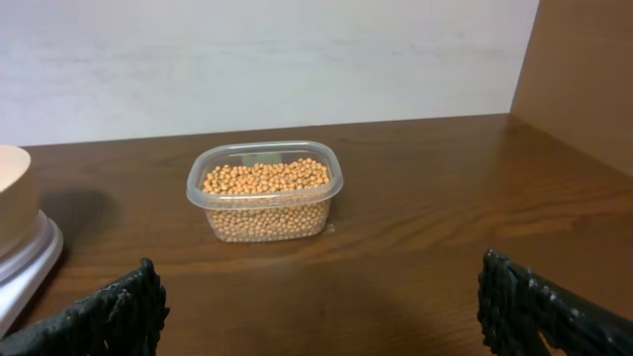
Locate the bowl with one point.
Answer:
(12, 198)

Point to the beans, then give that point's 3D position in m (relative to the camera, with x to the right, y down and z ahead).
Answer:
(264, 178), at (-0.055, 0.002, 0.365)

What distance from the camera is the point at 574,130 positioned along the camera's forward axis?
553mm

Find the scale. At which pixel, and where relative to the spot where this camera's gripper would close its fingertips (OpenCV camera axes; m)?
(24, 262), offset (-0.259, 0.042, 0.190)

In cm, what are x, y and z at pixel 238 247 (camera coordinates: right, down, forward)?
(-8.0, 7.7, 34.4)

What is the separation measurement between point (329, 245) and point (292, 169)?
3.89 inches

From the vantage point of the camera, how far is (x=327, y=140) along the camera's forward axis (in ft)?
1.87

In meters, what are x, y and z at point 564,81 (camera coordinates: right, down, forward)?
(0.443, -0.168, 0.562)

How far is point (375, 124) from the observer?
637 mm

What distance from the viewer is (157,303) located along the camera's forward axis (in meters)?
0.09

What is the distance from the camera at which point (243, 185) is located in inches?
13.79

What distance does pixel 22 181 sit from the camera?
276mm

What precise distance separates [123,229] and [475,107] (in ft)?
2.19

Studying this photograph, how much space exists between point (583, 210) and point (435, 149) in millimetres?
214

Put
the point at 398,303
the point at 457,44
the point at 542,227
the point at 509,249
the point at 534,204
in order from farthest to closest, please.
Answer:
the point at 457,44 → the point at 534,204 → the point at 542,227 → the point at 509,249 → the point at 398,303

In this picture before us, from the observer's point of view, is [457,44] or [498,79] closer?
[457,44]

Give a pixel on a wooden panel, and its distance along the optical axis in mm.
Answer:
(584, 68), 528 mm

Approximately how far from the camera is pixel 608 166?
1.628ft

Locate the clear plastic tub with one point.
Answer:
[263,222]

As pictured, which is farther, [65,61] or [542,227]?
[65,61]

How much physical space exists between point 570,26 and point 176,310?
2.364 feet

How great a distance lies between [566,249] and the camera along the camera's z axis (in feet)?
1.12
